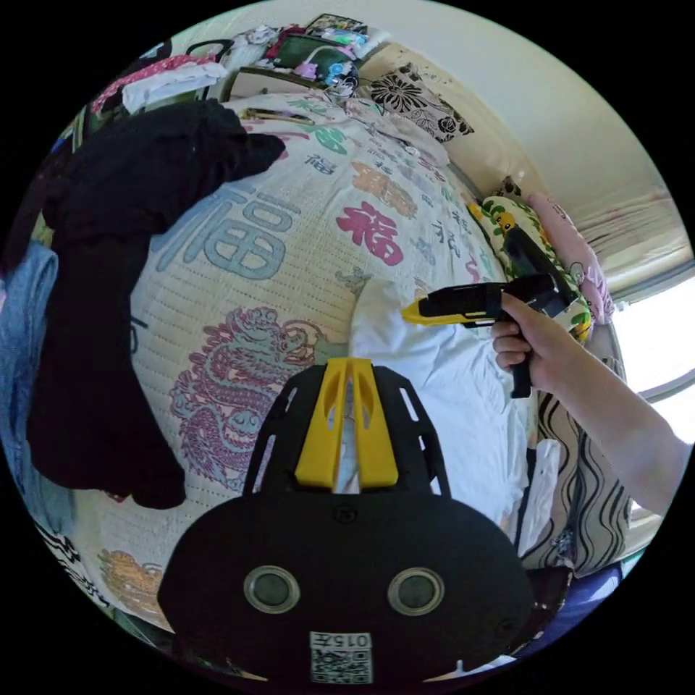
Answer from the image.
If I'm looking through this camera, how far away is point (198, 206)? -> 150 millimetres
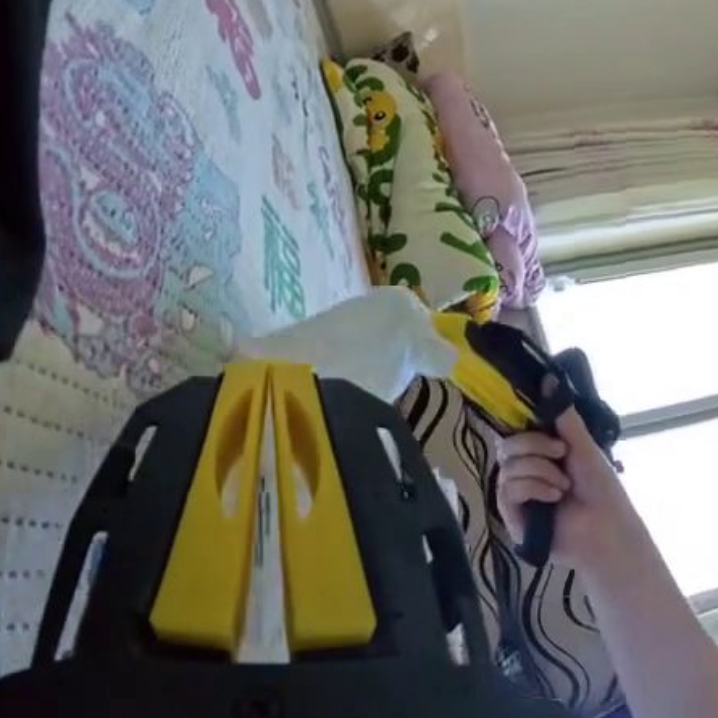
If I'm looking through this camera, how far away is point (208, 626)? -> 58 millimetres
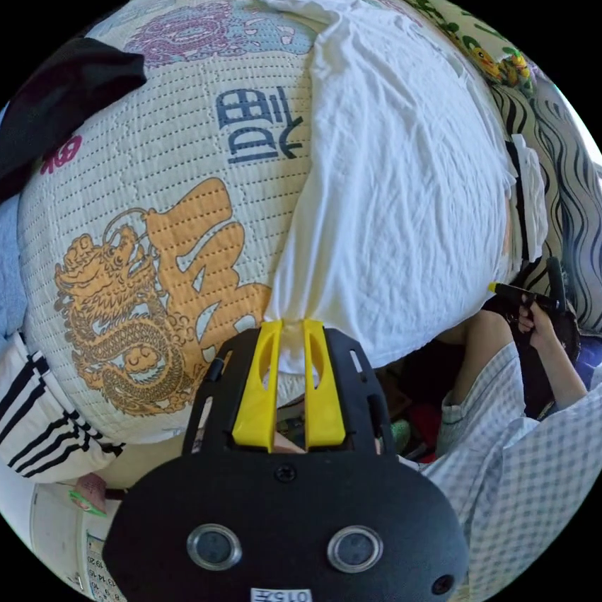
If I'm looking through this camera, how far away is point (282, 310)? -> 148 millimetres
